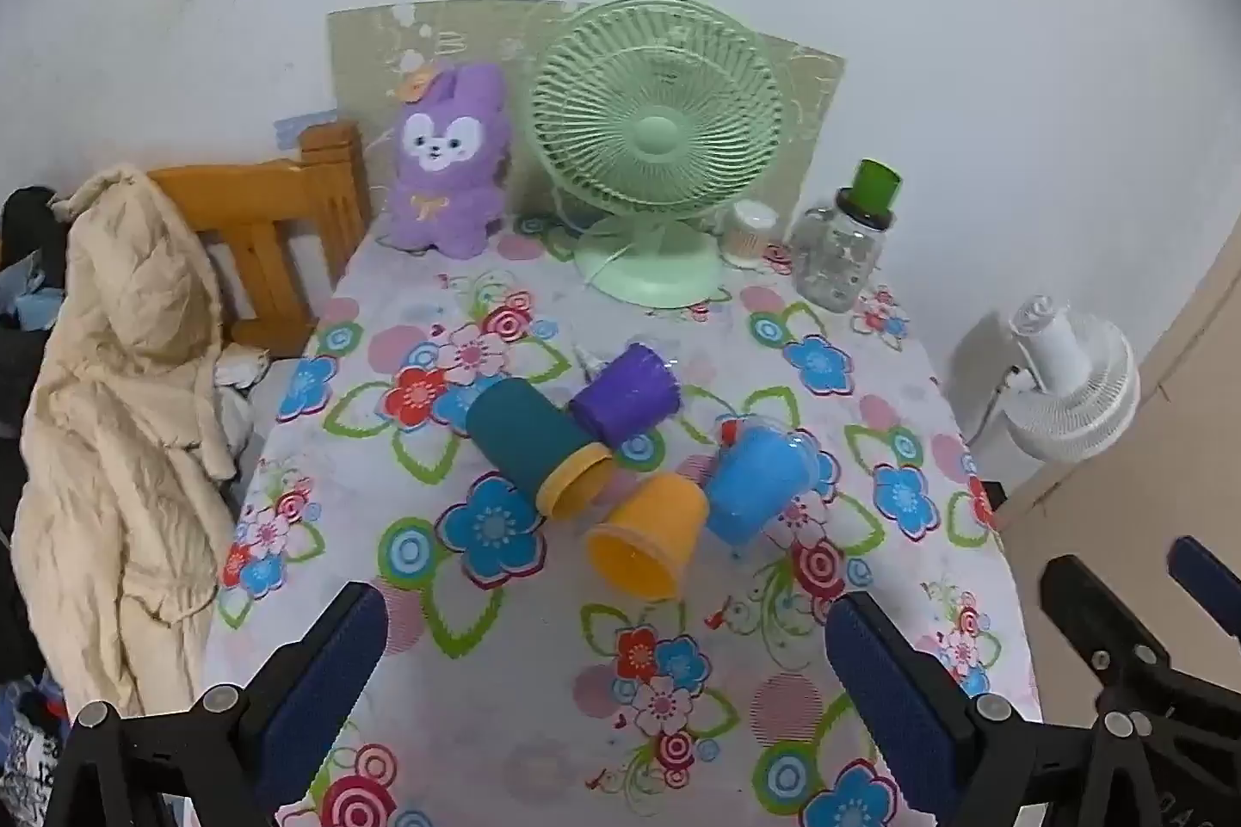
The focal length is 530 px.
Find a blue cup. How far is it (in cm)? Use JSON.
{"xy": [768, 465], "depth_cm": 37.7}
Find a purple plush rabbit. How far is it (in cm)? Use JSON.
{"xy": [452, 135], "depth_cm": 48.5}
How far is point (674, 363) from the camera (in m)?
0.51
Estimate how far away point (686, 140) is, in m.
0.36
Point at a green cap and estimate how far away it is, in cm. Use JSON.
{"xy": [873, 190], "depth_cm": 48.0}
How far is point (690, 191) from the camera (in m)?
0.41
